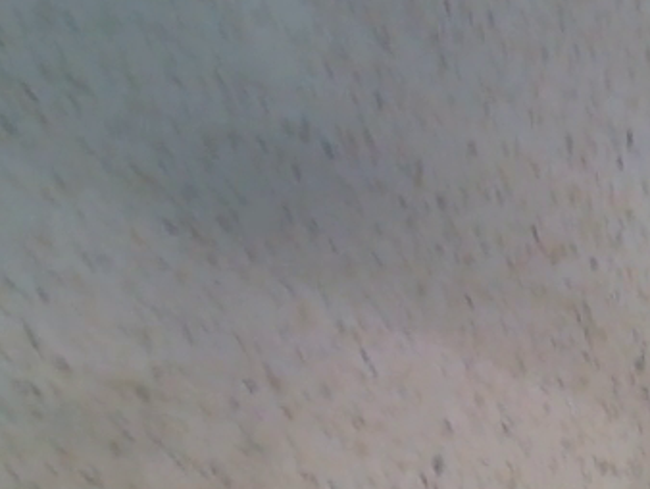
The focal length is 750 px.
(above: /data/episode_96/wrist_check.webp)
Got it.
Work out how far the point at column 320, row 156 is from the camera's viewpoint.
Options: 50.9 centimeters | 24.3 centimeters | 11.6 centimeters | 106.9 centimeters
24.3 centimeters
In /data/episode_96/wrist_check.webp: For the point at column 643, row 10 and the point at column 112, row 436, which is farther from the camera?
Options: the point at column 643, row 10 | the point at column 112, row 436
the point at column 643, row 10
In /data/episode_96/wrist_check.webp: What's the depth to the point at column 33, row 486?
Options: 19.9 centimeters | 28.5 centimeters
19.9 centimeters
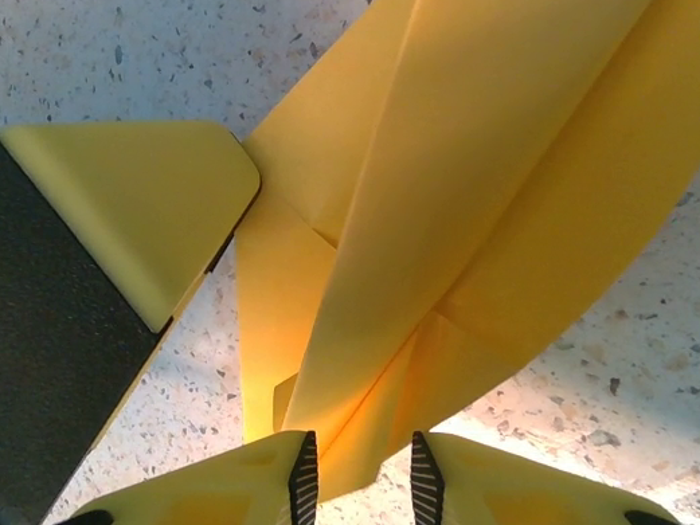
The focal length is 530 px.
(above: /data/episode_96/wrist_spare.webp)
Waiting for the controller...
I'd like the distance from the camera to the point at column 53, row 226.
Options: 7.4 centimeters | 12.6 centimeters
7.4 centimeters
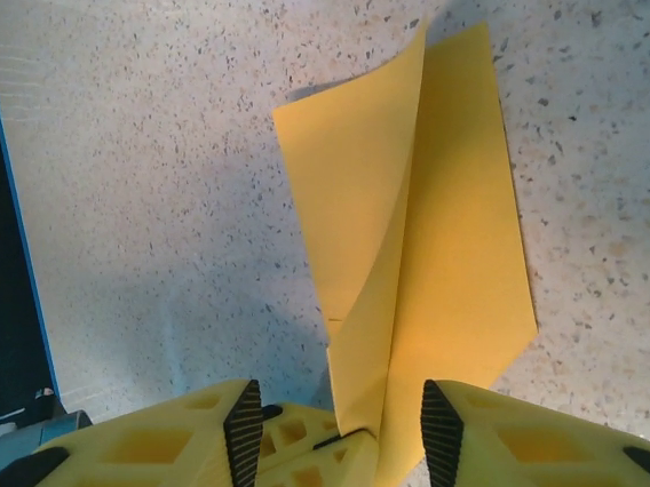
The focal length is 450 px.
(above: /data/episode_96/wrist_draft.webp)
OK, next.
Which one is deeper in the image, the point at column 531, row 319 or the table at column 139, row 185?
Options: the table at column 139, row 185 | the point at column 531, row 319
the table at column 139, row 185
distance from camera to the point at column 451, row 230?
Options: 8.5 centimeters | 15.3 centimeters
15.3 centimeters
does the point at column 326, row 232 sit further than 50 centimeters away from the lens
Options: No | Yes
No
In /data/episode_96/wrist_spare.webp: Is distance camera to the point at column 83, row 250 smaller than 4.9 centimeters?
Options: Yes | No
No
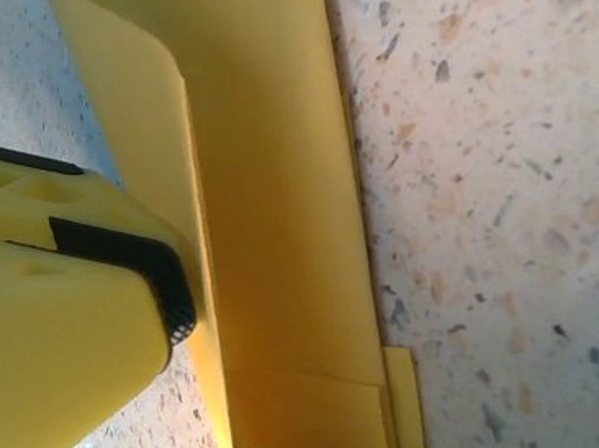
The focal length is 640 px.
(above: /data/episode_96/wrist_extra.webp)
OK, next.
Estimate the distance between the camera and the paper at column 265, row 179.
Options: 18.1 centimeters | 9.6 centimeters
9.6 centimeters
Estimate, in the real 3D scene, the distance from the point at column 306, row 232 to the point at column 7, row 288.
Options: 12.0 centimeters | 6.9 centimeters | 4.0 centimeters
4.0 centimeters
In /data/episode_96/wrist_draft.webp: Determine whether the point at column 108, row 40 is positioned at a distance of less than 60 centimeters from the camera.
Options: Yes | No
Yes
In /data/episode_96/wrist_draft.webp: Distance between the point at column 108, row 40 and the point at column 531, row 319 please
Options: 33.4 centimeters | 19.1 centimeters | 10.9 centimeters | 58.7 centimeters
33.4 centimeters
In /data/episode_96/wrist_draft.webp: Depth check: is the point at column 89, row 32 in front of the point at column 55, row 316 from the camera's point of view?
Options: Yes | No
Yes
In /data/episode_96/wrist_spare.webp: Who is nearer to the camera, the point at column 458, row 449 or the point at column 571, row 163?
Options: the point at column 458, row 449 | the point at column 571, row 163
the point at column 458, row 449
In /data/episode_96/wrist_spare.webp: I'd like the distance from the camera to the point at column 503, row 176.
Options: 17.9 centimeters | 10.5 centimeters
10.5 centimeters
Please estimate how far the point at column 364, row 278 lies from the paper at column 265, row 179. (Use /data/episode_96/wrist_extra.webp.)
2.3 centimeters.
